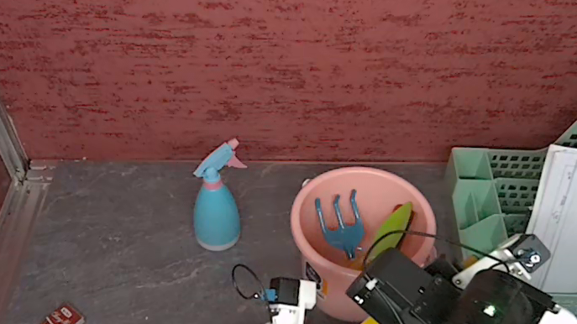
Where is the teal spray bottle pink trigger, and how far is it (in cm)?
(217, 216), 106.0 cm
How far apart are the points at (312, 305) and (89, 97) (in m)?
0.689
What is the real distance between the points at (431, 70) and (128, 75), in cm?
54.9
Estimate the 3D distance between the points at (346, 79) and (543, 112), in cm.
39.6
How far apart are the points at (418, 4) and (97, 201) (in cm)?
68.3
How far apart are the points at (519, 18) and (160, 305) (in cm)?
76.8
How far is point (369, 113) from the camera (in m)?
1.171
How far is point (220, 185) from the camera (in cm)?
102.0
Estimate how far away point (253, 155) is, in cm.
125.9
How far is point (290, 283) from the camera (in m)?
0.690
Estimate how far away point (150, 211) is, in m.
1.157
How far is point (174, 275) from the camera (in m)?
1.067
